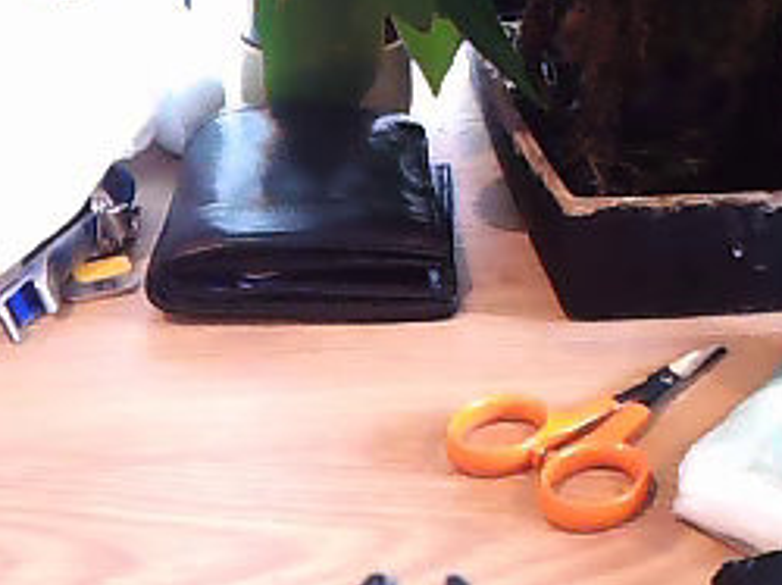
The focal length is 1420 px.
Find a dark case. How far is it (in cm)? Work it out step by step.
Pixel: (314, 217)
Opposite edges: (170, 214), (451, 214)
Apparent span = 451 - 170 = 281 px
Actual span ~ 8.8 cm
Depth = focal length * actual span / apparent span = 1420 * 8.8 / 281 = 44.5 cm
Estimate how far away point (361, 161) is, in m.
0.472
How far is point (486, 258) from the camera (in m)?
0.465
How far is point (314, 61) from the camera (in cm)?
49.7
